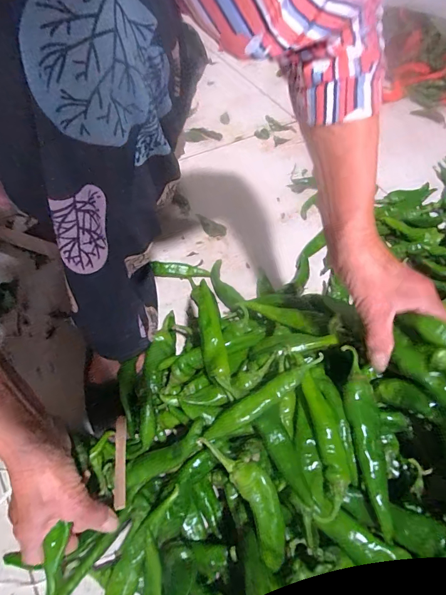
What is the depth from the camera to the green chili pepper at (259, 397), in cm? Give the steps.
Edges: (203, 438), (322, 358)
Actual size parallel to the image plane ≈ 13.8 cm
Apparent size = √((322 - 203)² + (438 - 358)²) = 143 px
Focal length ≈ 360 px
Depth = focal length × actual size / apparent size = 360 × 13.8 / 143 = 34.7 cm
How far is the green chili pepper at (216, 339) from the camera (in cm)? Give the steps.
Edges: (202, 280), (222, 388)
Actual size parallel to the image plane ≈ 12.4 cm
Apparent size = √((222 - 202)² + (388 - 280)²) = 110 px
Depth = focal length × actual size / apparent size = 360 × 12.4 / 110 = 40.6 cm
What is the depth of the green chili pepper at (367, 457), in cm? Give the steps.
Edges: (345, 346), (393, 535)
Actual size parallel to the image plane ≈ 18.6 cm
Apparent size = √((393 - 345)² + (535 - 346)²) = 195 px
Depth = focal length × actual size / apparent size = 360 × 18.6 / 195 = 34.3 cm
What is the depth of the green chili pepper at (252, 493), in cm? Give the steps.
Edges: (204, 438), (274, 572)
Actual size parallel to the image plane ≈ 12.8 cm
Apparent size = √((274 - 204)² + (572 - 438)²) = 151 px
Depth = focal length × actual size / apparent size = 360 × 12.8 / 151 = 30.5 cm
